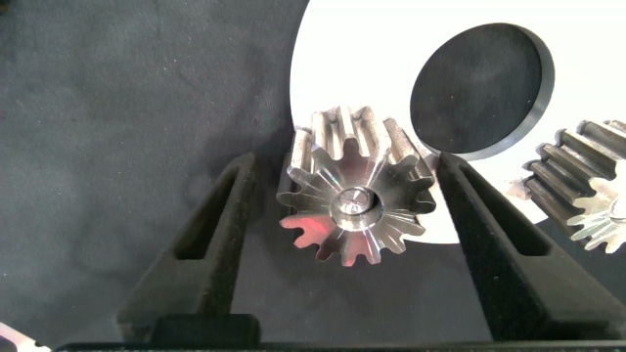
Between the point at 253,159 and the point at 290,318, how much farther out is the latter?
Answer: 67 millimeters.
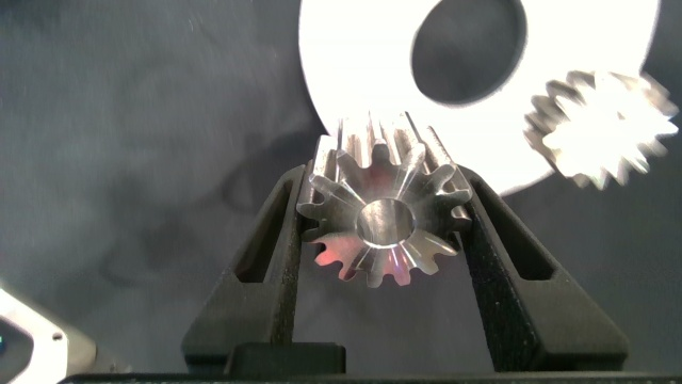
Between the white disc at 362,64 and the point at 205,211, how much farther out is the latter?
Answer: 38 millimeters.
